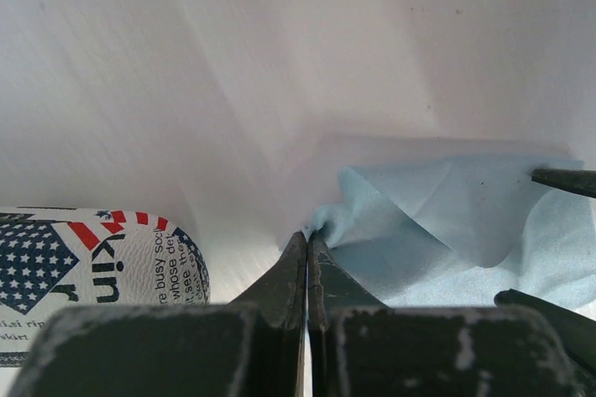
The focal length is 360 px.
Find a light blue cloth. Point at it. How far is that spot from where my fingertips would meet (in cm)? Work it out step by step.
Where the fingertips would meet: pixel (307, 240), depth ≈ 14.9 cm
Light blue cloth: pixel (447, 232), depth ≈ 14.7 cm
Forward = object depth − fingertip depth = 14.7 − 14.9 = -0.2 cm
Right of the fingertips ≈ 5.7 cm
Down from the fingertips ≈ -0.3 cm
Distance = √(forward² + right² + down²) = √((-0.2)² + 5.7² + (-0.3)²) = 5.7 cm
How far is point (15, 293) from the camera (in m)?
0.113
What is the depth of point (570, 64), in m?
0.129
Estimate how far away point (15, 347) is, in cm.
12.5
